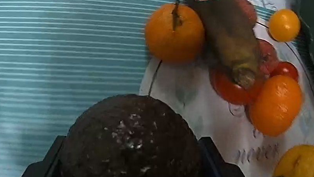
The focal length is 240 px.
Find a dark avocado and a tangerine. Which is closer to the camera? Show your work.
Dark avocado: at (130, 162), depth ~ 7.6 cm
Tangerine: at (175, 33), depth ~ 13.9 cm
Depths: 7.6 < 13.9
Answer: dark avocado
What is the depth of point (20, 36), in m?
0.15
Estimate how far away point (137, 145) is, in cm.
7.8
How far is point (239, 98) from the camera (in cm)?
15.3
